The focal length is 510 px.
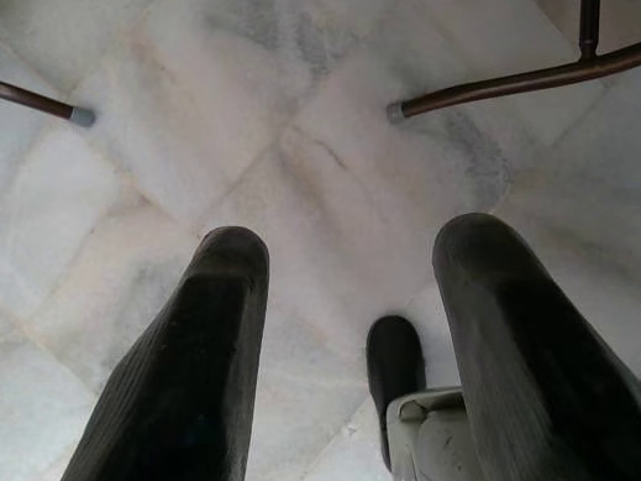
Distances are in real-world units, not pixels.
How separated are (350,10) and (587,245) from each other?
0.441 m

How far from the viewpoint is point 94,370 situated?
26.56 inches

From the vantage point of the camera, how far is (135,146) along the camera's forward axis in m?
0.689

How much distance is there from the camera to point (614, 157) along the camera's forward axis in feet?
2.111

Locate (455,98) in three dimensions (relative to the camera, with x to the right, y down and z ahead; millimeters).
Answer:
(158, -167, 588)

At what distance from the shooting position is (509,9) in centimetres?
66.5

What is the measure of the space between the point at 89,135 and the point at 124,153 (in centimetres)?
5.8

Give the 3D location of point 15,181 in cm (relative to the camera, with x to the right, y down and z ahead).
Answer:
(-42.9, -8.3, 70.1)

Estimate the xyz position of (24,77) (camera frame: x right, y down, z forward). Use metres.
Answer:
(-0.425, -0.234, 0.711)

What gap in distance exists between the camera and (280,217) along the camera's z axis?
0.669m

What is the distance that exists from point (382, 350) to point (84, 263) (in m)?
0.414

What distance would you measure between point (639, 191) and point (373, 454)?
1.559 feet

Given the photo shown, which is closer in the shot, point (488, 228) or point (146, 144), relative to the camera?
point (488, 228)

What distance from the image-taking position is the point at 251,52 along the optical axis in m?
0.686

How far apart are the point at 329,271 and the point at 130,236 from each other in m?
0.273

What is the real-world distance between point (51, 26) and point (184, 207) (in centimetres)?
33.7

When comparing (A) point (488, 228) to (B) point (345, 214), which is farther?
(B) point (345, 214)

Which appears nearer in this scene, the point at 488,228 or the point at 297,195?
the point at 488,228

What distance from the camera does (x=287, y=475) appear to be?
647 mm

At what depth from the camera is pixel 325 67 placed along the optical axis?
0.677 metres

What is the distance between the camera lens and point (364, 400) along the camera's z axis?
0.644 m
